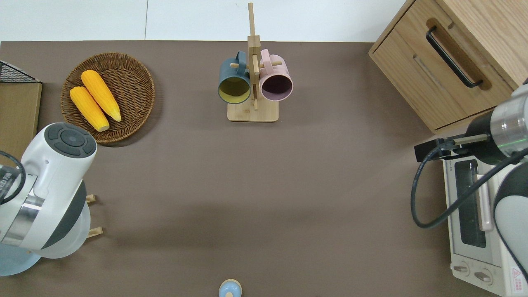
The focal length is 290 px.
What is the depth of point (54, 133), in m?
0.40
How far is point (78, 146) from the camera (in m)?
0.42
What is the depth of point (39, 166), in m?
0.40
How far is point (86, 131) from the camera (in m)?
0.45
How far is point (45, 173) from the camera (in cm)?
38.7
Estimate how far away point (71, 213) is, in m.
0.40
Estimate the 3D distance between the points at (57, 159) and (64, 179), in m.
0.03
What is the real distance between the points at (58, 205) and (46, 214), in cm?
1.7
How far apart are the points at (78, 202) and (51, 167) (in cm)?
6.4
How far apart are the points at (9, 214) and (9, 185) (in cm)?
3.6
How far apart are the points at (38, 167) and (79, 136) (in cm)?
6.5
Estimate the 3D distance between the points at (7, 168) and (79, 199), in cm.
9.4
